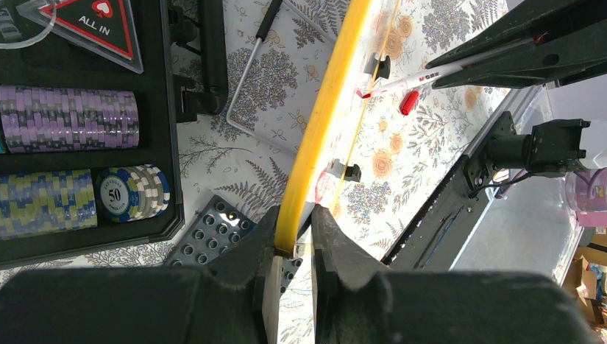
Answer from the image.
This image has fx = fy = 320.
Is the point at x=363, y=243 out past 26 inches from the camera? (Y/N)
N
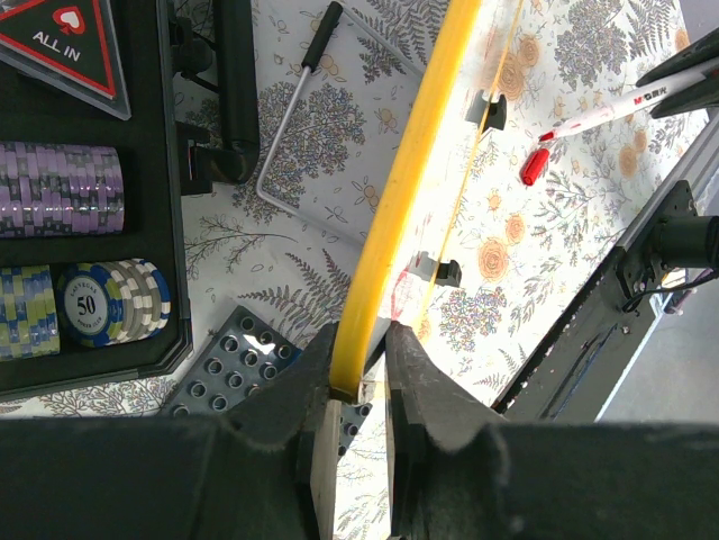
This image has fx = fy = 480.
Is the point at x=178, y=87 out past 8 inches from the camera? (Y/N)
Y
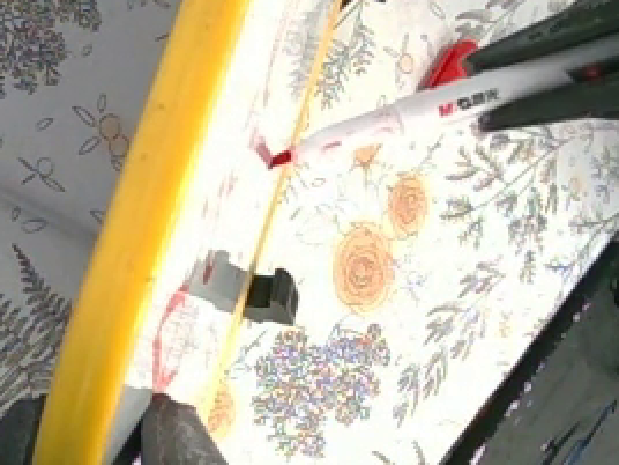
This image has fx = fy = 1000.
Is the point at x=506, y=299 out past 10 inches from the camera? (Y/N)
Y
